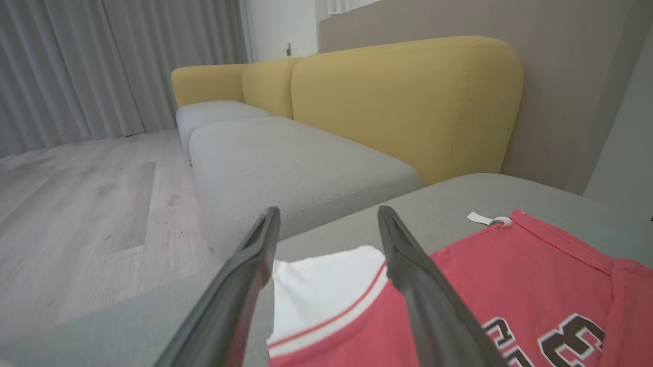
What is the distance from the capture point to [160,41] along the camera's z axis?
2664 mm

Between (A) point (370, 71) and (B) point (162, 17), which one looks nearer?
(A) point (370, 71)

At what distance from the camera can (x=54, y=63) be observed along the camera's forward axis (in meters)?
2.31

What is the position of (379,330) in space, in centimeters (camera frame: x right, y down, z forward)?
(4.8, 12.3, 22.2)

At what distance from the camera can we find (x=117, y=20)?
7.931 ft

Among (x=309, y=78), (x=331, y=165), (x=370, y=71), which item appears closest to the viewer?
(x=331, y=165)

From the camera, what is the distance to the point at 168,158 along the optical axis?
194.4 cm

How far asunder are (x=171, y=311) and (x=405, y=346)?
0.24 metres

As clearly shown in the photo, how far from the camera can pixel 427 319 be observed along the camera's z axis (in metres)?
0.06

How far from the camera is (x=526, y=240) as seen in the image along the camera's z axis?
0.33 meters

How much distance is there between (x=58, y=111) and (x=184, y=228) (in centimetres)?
279.4

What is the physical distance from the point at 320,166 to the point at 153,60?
3.13m

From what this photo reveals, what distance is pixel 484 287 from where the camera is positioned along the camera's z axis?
10.18 inches

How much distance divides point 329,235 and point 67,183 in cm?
211.5

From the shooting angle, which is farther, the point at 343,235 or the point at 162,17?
the point at 162,17

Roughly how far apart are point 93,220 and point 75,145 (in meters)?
2.18

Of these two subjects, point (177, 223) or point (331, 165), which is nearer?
point (331, 165)

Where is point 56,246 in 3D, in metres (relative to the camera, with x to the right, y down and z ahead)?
(-1.117, 0.218, 0.973)

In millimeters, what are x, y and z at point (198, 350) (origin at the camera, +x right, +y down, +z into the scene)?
(-29, 35, 54)

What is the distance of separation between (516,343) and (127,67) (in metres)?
3.66

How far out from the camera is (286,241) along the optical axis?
384 mm

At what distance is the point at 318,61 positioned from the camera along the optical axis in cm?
120.1

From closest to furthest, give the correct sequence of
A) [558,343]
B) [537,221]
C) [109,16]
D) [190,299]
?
1. [558,343]
2. [190,299]
3. [537,221]
4. [109,16]
